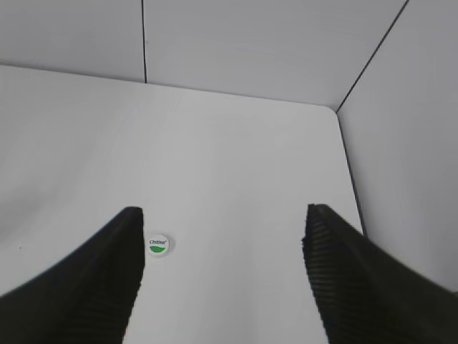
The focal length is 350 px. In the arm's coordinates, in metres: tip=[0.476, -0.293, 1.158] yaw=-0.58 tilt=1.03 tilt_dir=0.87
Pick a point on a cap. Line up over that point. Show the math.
Cap: pixel (158, 244)
Going straight down, the gripper lands: below the picture
Offset right in the picture ≈ -0.016 m
Offset up in the picture ≈ 0.133 m
Picture right, in the arm's axes = (cos(yaw), sin(yaw)) = (cos(-0.58), sin(-0.58)) = (0.836, -0.548)
Picture up, in the arm's axes = (-sin(yaw), cos(yaw)) = (0.548, 0.836)
Move = offset right × picture right + offset up × picture up = -0.016 × (0.836, -0.548) + 0.133 × (0.548, 0.836) = (0.060, 0.120) m
Goal = tip + move = (0.476, -0.293) + (0.060, 0.120) = (0.536, -0.173) m
Distance to move = √(0.060² + 0.120²) = 0.134 m
Lined up to begin with (within 0.02 m)? 0.134 ≥ 0.02, so no
